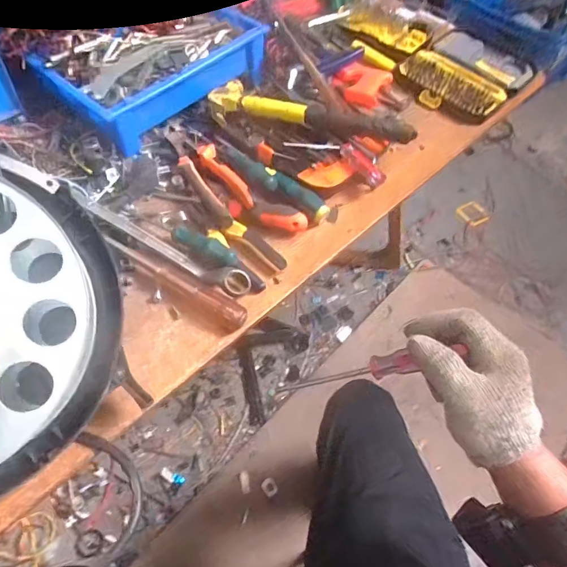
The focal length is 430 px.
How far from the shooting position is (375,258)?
56.89 inches

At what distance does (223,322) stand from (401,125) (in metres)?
0.368

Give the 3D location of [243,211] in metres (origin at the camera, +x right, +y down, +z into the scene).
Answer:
(-0.051, -0.093, 0.555)

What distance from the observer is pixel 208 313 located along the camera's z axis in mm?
471

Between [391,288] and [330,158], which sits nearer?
[330,158]

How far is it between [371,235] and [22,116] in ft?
3.554

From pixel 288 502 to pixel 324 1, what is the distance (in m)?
1.081

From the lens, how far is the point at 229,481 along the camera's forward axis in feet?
3.414

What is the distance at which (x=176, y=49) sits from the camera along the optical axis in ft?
2.063

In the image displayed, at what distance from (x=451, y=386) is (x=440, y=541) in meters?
0.281

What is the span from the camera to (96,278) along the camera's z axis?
42.6 centimetres

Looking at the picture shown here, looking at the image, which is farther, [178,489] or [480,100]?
[178,489]

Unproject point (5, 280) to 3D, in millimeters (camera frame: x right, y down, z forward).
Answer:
(-227, -3, 350)

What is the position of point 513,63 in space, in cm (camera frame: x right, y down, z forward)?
(42.6, -40.9, 79.4)

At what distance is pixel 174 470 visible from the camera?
105.9cm

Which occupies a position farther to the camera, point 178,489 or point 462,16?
point 462,16

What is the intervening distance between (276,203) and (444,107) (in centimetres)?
36.4

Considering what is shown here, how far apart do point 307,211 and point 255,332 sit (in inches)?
30.18

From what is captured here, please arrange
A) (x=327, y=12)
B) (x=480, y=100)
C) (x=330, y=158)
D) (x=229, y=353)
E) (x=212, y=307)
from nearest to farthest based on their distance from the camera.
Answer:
(x=212, y=307)
(x=330, y=158)
(x=480, y=100)
(x=327, y=12)
(x=229, y=353)

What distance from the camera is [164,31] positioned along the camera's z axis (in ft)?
2.109

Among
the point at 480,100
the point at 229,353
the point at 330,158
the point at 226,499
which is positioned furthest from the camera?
the point at 229,353

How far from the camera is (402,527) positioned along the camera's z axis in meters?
0.487

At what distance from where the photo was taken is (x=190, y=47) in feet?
2.086
